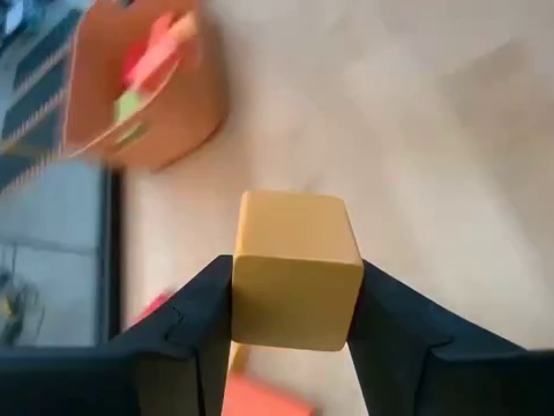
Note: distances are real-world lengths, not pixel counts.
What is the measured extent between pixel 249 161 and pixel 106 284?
16.9cm

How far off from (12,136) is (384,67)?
3.254m

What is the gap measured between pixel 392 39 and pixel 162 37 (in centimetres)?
18.5

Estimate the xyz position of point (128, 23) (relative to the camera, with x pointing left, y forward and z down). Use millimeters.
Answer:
(168, 414, -209)

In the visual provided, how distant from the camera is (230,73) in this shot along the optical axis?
0.345m

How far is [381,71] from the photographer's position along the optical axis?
26.3 cm

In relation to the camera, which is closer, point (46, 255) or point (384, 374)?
point (384, 374)

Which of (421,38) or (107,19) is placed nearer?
(421,38)

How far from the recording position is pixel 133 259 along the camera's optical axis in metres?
0.333

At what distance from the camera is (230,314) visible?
83 millimetres

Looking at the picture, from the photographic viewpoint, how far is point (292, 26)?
1.058 ft

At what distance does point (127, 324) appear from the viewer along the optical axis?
1.013 ft

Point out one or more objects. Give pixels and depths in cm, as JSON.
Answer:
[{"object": "tan cube", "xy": [294, 269], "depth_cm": 8.1}]

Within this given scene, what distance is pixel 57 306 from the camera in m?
1.742

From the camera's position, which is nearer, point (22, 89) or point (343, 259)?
point (343, 259)

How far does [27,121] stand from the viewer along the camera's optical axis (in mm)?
2647

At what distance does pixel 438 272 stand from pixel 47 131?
280.2cm

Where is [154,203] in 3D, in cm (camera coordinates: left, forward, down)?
(11.5, 34.2, -0.4)
